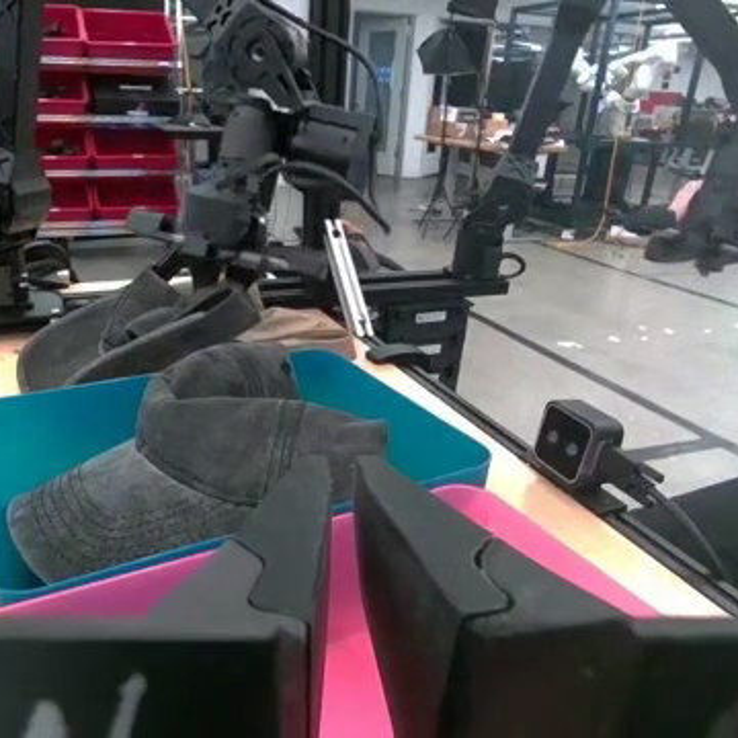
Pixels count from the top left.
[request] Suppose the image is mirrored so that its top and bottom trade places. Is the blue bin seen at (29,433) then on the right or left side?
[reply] Left.
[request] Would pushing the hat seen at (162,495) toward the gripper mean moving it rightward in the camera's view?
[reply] Yes.
